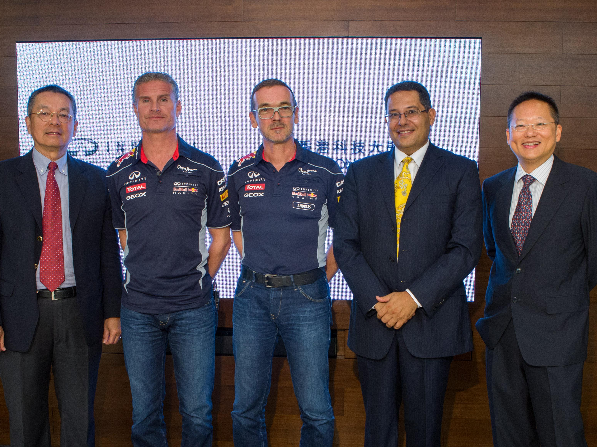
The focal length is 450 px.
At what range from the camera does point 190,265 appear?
211cm

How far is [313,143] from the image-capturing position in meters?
2.70

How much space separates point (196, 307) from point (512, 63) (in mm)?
2256

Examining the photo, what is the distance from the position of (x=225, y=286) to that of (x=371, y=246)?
1.12 meters

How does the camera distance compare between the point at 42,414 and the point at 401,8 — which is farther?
the point at 401,8

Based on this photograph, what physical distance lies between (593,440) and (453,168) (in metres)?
2.06

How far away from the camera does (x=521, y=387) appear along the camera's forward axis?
6.57 ft

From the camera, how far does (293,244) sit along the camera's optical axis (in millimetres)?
2096

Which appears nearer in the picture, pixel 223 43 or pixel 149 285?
pixel 149 285

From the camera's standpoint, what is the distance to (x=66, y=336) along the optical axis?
2054 millimetres

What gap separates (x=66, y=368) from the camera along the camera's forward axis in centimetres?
208

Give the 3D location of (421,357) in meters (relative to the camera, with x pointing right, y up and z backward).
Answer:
(0.52, -0.57, -1.91)

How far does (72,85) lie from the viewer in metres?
2.75

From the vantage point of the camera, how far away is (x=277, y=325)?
214cm

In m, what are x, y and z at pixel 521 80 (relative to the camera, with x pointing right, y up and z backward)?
(1.31, 0.84, -2.66)

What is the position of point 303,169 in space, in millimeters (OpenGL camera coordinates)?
(24, 262, -2176)

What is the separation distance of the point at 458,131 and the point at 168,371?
2.32 metres

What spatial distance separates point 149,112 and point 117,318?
1.03 meters

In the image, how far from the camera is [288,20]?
2677 millimetres

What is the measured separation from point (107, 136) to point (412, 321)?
2071 millimetres

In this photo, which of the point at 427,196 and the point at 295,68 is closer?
the point at 427,196
